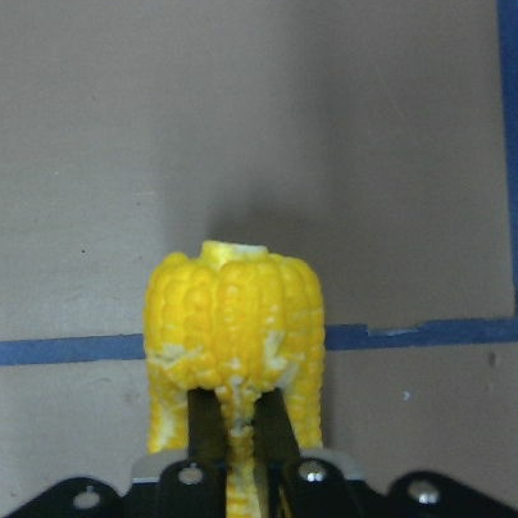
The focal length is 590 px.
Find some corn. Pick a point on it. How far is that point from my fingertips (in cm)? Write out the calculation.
Where the fingertips would meet: pixel (232, 425), depth ≈ 16.0 cm
Corn: pixel (232, 316), depth ≈ 15.1 cm
Ahead = object depth − fingertip depth = 15.1 − 16.0 = -0.9 cm
Right of the fingertips ≈ -0.1 cm
Down from the fingertips ≈ -3.1 cm
Distance = √(ahead² + right² + down²) = √((-0.9)² + (-0.1)² + (-3.1)²) = 3.2 cm
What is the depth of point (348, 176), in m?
0.232
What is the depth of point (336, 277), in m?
0.232
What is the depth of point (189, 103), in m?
0.235
